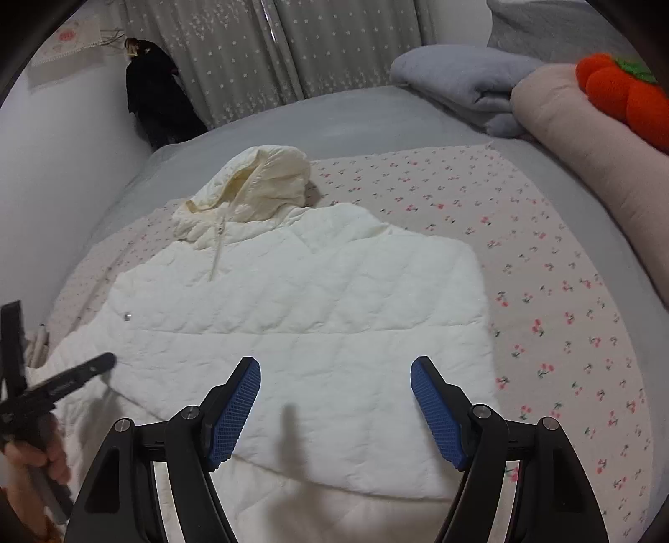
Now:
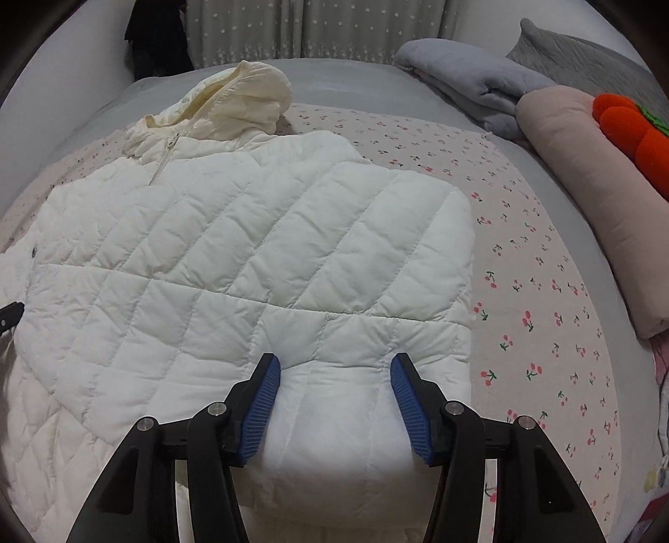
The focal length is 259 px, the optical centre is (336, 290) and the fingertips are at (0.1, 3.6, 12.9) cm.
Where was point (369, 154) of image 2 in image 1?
[388, 205]
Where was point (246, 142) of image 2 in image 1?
[283, 218]
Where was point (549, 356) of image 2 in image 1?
[561, 353]
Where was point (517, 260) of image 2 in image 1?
[527, 274]
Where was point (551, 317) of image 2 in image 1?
[562, 318]
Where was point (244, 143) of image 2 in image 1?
[282, 219]
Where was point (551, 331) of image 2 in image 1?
[562, 330]
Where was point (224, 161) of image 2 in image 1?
[271, 240]
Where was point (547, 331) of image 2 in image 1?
[558, 332]
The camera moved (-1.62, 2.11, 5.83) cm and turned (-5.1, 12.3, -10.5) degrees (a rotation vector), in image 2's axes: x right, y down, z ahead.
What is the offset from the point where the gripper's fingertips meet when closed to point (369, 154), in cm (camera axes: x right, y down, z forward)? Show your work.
Same point in image 1: (388, 205)
Lens distortion: too large to triangulate
Depth: about 26.2 cm
Right of the camera: about 3.7 cm
Down from the camera: about -15.4 cm
Offset = (right, down, depth) - fingertips = (3.7, -15.4, 26.2) - (0.1, 3.6, 12.9) = (3.6, -19.0, 13.3) cm
Between the fingers? no
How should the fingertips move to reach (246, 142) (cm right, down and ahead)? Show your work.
Same point in image 1: (283, 218)
Lens distortion: too large to triangulate
Depth: about 22.3 cm
Right of the camera: about -9.4 cm
Down from the camera: about -15.3 cm
Offset = (right, down, depth) - fingertips = (-9.4, -15.3, 22.3) - (0.1, 3.6, 12.9) = (-9.5, -18.9, 9.4) cm
Between the fingers? no
